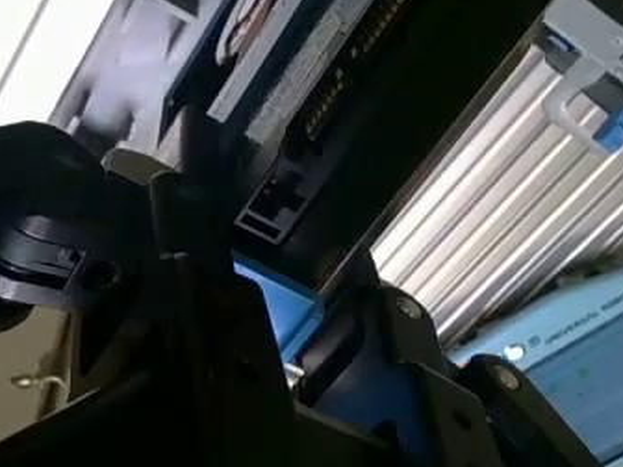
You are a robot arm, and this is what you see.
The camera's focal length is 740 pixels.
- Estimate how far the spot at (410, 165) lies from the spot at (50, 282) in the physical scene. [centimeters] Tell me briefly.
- Somewhere around 6.3cm.
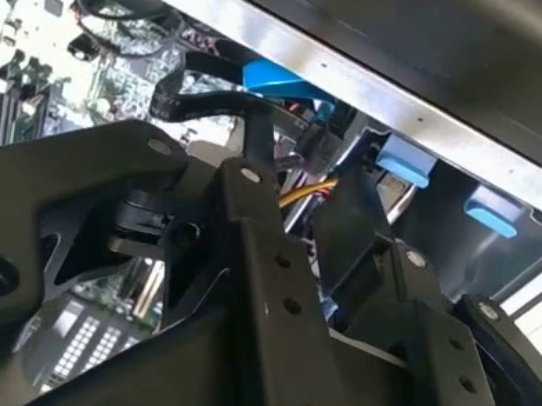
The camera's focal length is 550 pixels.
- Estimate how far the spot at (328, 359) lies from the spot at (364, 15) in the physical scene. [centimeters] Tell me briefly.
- Somewhere around 8.4cm.
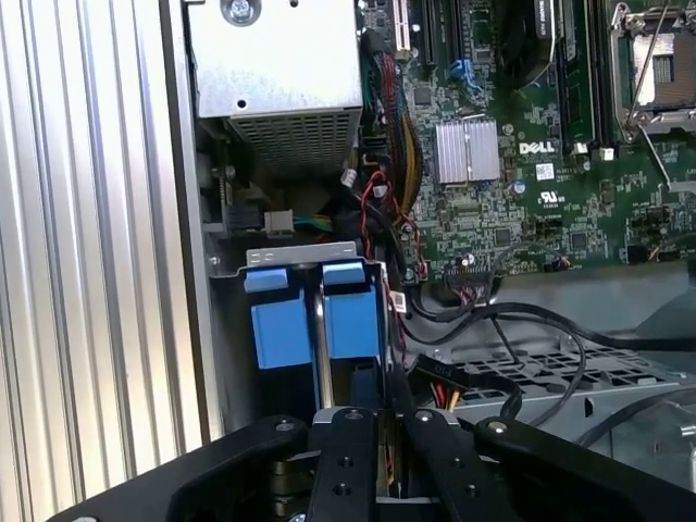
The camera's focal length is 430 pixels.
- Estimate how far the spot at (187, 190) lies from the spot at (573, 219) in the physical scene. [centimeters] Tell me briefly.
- Somewhere around 28.0cm.
